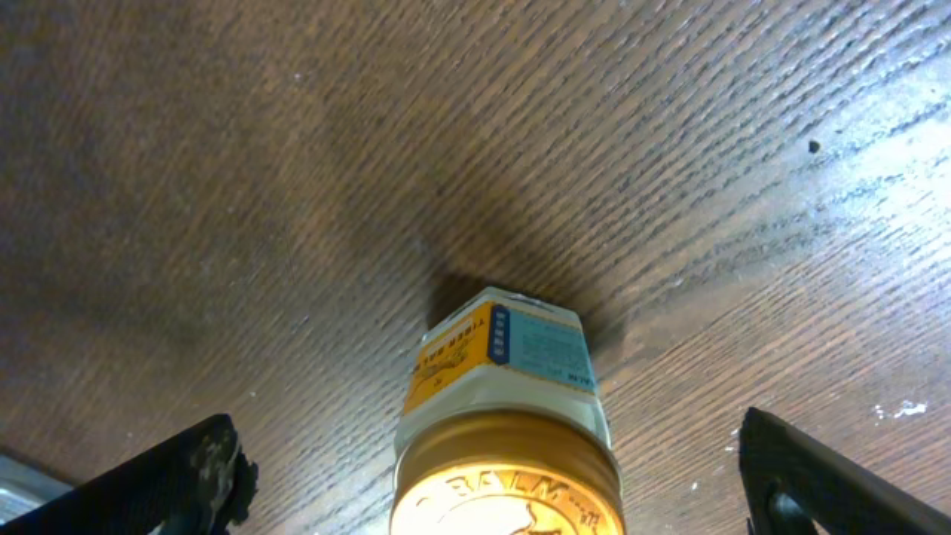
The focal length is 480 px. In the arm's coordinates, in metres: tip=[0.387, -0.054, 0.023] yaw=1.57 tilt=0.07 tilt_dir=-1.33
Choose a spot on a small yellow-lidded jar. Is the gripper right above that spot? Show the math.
Small yellow-lidded jar: pixel (507, 467)
Going straight down, the gripper lands at: (479, 349)
Offset right in the picture ≈ 0.007 m
Offset up in the picture ≈ 0.016 m (measured in the arm's xy plane; from this camera angle, the point appears below the landing spot)
Picture right, in the arm's axes = (cos(yaw), sin(yaw)) = (cos(1.57), sin(1.57)) = (0.001, 1.000)
Picture up, in the arm's axes = (-sin(yaw), cos(yaw)) = (-1.000, 0.001)
Move = offset right · picture right + offset up · picture up = 0.007 · (0.001, 1.000) + 0.016 · (-1.000, 0.001) = (-0.016, 0.007) m
Goal = tip + move = (0.387, -0.054) + (-0.016, 0.007) = (0.371, -0.047) m
Distance to move = √((-0.016)² + 0.007²) = 0.017 m
Lined up (within 0.02 m)? 0.017 < 0.02, so yes
